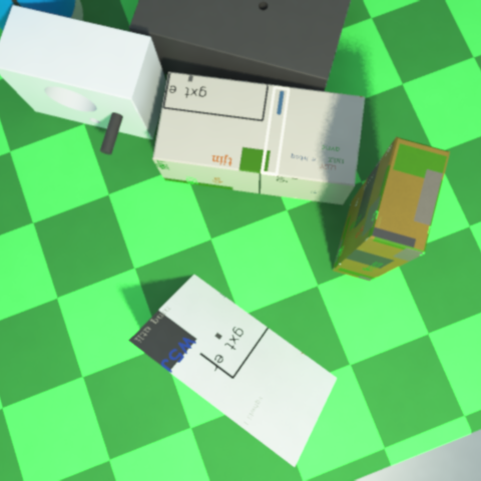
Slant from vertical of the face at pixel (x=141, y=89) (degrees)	0 degrees
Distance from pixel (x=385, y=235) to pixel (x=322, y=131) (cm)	9.6 centimetres
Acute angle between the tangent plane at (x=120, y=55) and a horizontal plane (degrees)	0 degrees
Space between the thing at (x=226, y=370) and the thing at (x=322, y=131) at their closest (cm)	5.3 centimetres
